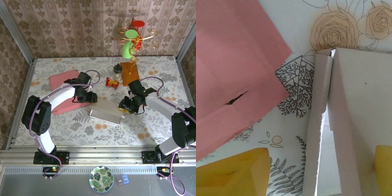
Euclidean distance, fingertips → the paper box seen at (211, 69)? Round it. Approx. 3 inches.
